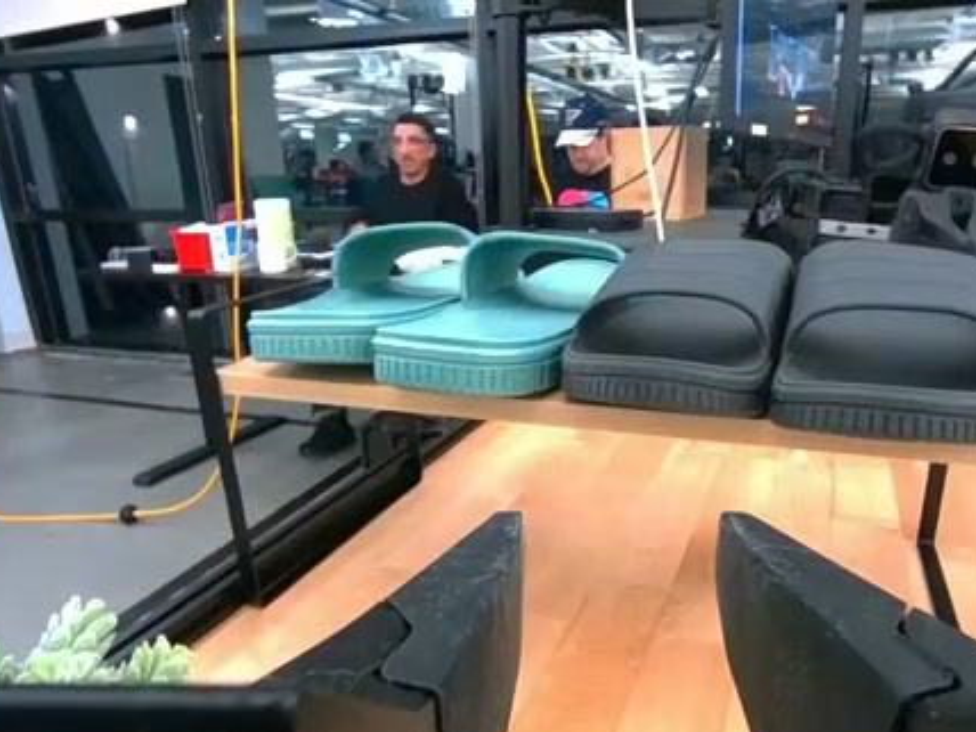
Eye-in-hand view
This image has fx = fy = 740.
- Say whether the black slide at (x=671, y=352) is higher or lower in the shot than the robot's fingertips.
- The black slide at (x=671, y=352) is higher in the shot.
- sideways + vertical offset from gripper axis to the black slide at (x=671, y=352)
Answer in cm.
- You'd move 3.6 centimetres right and 2.3 centimetres down.
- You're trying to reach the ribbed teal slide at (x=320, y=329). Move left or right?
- Left.
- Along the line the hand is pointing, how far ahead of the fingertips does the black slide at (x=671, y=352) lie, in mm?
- Roughly 199 millimetres ahead of the tips.
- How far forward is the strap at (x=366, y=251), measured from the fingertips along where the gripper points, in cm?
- Looks like 38.5 centimetres.
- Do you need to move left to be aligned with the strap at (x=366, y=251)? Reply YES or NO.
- YES.
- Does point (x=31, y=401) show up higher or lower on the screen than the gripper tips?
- In the picture, point (x=31, y=401) appears higher than the gripper tips.
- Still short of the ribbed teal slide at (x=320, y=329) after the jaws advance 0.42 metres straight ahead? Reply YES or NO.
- NO.
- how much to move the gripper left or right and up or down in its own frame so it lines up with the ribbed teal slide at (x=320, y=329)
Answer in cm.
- Shift 12.7 centimetres left and 2.7 centimetres down.
